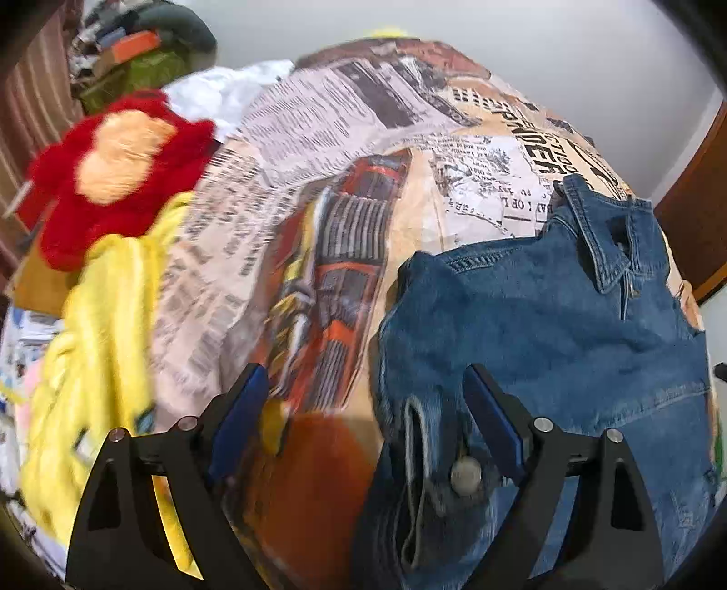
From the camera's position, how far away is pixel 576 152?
27.4 centimetres

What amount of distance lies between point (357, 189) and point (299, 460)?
0.204 meters

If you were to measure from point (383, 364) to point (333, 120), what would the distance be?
0.969ft

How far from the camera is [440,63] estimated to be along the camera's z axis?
1.269 ft

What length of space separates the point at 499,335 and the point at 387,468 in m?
0.110

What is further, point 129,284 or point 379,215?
point 379,215

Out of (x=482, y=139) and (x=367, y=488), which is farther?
(x=482, y=139)

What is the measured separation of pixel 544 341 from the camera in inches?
6.36

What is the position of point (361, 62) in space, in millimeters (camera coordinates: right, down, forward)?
(-4, -384, 350)

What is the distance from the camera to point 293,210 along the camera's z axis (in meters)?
0.215

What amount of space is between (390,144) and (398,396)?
0.263 m

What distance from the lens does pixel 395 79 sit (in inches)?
14.02

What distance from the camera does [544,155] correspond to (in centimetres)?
26.7

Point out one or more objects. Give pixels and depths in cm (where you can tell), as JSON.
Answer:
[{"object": "buttoned cuff", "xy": [464, 472]}, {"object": "blue denim jacket", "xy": [545, 327], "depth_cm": 16.7}, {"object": "printed bedspread", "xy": [327, 254], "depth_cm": 20.3}, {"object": "yellow fleece", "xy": [100, 345]}, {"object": "red plush toy", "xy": [114, 168]}]

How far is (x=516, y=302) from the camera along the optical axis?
177 mm

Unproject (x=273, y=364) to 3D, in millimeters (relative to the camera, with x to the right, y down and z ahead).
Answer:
(-58, 47, 169)

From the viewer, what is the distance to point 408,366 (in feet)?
0.477

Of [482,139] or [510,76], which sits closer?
[482,139]
